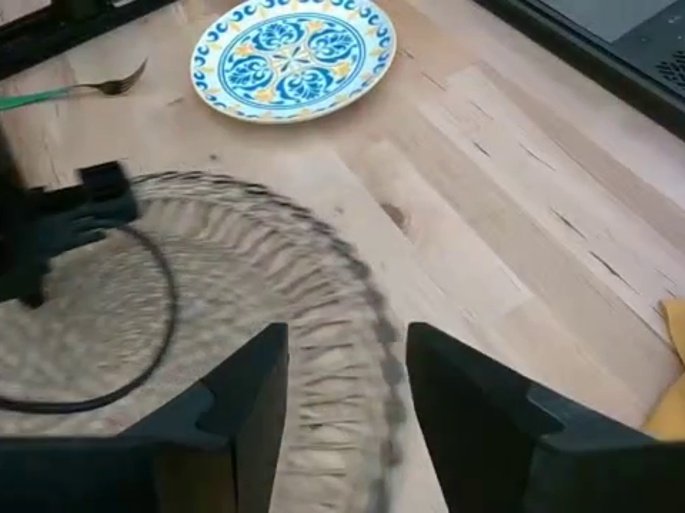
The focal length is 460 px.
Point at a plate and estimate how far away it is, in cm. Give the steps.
Location: (291, 56)
Endpoints: (191, 61), (391, 61)
Size in pixels = 391 - 191 = 200 px
Physical size: about 20.2 cm
Distance from the camera = focal length * physical size / size in pixels = 460 * 20.2 / 200 = 46.5 cm
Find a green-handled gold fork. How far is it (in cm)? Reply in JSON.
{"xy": [114, 87], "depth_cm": 49.5}
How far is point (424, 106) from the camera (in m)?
0.416
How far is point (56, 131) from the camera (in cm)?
47.4
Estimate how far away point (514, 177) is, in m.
0.363
